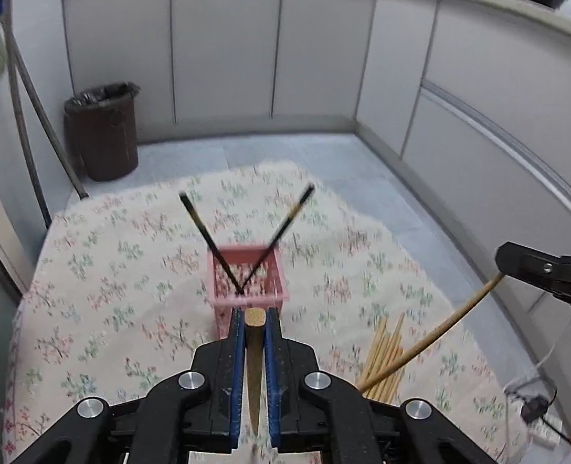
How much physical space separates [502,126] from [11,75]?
1153 mm

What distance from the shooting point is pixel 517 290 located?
0.714 m

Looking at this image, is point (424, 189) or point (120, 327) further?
point (424, 189)

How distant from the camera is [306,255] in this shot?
1.605 ft

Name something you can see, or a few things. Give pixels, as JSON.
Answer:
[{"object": "pink basket", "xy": [249, 287]}]

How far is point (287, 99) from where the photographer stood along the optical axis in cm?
130.2

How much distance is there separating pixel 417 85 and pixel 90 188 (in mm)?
1216

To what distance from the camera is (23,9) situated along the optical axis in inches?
18.94

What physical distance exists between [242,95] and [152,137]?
412 mm

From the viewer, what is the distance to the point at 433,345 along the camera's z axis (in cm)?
39.0

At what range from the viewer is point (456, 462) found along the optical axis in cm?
4.9

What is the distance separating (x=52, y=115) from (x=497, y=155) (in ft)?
4.384

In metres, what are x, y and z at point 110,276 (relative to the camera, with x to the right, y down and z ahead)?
(-0.249, 0.063, 0.412)

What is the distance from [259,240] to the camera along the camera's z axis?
1.622ft

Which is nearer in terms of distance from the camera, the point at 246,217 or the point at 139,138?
the point at 246,217

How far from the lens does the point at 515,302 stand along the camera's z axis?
0.726 meters

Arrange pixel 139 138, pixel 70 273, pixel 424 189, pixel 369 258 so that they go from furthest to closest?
pixel 139 138
pixel 424 189
pixel 369 258
pixel 70 273

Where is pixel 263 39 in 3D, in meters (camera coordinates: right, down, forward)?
(-0.071, -0.741, 1.088)
